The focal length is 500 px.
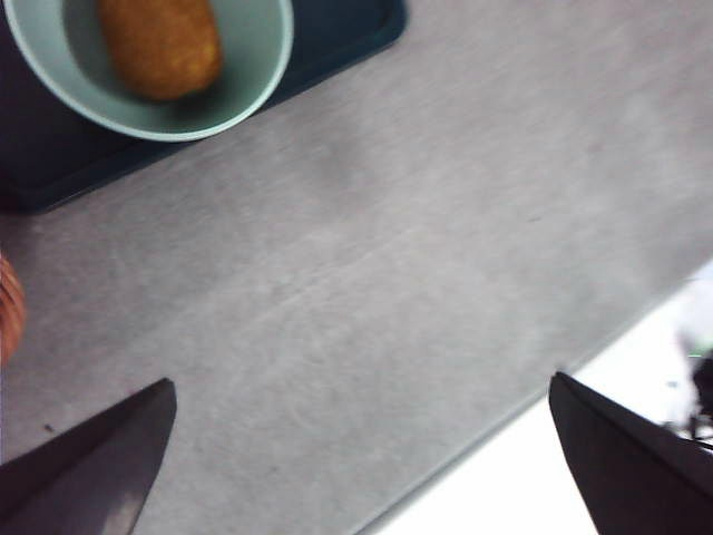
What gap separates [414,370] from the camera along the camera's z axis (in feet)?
1.084

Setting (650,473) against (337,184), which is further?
(337,184)

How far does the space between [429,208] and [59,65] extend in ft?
0.713

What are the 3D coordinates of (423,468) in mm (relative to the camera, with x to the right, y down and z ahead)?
(39, 131, 332)

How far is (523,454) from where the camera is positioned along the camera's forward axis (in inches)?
13.95

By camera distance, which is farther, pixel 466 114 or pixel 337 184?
pixel 466 114

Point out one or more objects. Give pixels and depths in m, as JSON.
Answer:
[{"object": "orange-brown fruit", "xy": [160, 45], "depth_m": 0.244}]

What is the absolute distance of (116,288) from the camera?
0.911 feet

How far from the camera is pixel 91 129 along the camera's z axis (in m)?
0.274

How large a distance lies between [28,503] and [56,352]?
0.223m

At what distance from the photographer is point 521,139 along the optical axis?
36.0cm

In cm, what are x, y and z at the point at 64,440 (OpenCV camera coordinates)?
(-5.4, 3.1, 9.2)

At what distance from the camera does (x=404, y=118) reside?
333 millimetres

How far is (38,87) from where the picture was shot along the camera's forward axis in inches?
10.52

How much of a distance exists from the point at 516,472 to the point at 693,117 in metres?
0.313

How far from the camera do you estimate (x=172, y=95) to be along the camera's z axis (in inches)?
10.12

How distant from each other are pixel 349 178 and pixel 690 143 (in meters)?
0.288

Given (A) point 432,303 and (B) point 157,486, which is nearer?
(B) point 157,486
